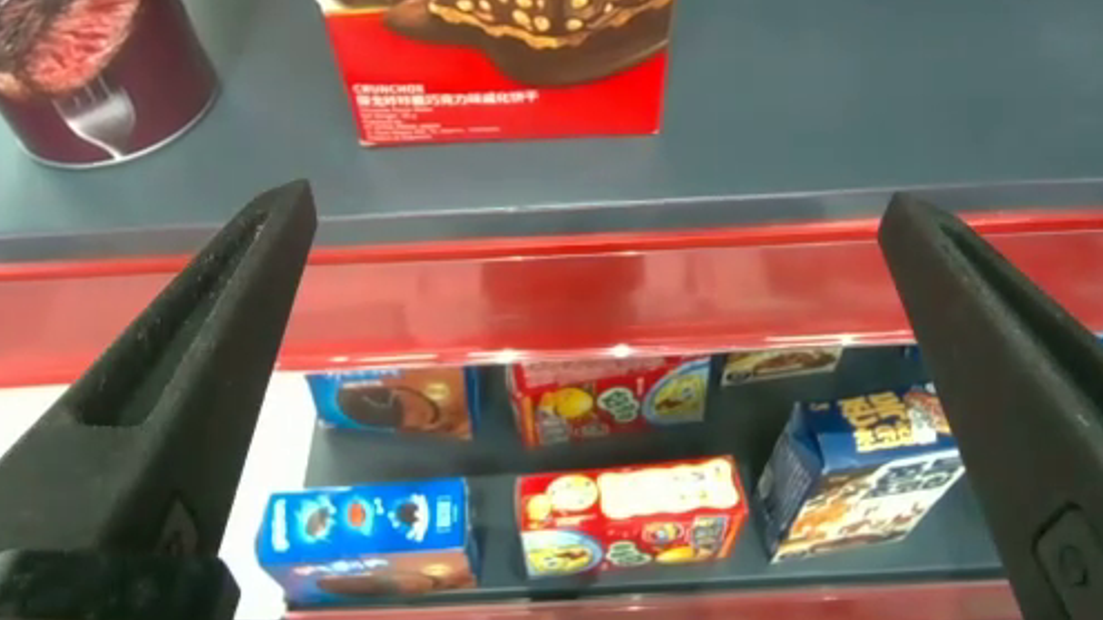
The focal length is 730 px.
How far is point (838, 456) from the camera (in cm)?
41.5
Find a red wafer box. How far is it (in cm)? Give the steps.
Pixel: (656, 514)
Edge pixels: (519, 528), (745, 505)
Apparent span = √((745 - 519)² + (528 - 505)²) = 227 px
True span ≈ 14.6 cm
Depth = focal length × true span / apparent span = 730 × 14.6 / 227 = 47.0 cm
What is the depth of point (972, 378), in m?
0.10
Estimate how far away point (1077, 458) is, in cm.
7.8
